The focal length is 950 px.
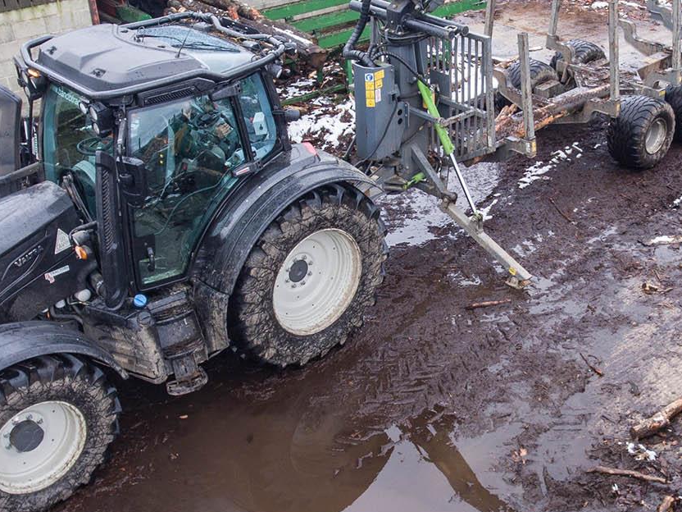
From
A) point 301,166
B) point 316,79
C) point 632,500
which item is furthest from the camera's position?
point 316,79

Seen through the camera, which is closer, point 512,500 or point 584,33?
point 512,500

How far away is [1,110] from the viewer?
24.0 feet

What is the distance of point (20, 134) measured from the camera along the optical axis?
23.8 feet

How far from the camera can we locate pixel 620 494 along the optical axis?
619 cm

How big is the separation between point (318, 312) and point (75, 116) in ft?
7.59

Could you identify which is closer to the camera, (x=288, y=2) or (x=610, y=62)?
(x=610, y=62)

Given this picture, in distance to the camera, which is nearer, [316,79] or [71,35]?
[71,35]

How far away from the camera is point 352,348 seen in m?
7.85

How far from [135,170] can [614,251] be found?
4.76 m

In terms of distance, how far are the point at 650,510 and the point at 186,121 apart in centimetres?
402

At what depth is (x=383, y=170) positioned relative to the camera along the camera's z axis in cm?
887

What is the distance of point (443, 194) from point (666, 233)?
7.67ft

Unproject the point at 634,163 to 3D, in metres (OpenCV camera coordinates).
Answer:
(3.23, -1.02, 10.17)

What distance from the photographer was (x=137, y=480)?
22.0 feet

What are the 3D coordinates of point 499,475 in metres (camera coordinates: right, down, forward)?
(1.11, 1.52, 6.49)

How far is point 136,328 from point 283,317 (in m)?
1.25

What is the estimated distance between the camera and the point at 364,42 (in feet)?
29.5

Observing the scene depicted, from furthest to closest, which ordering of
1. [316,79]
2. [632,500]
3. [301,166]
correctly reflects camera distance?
[316,79]
[301,166]
[632,500]

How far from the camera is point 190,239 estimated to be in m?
6.94

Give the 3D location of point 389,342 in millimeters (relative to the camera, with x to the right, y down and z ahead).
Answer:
(421, 716, 7880)

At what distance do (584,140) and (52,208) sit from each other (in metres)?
6.78

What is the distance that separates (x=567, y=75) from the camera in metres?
10.5
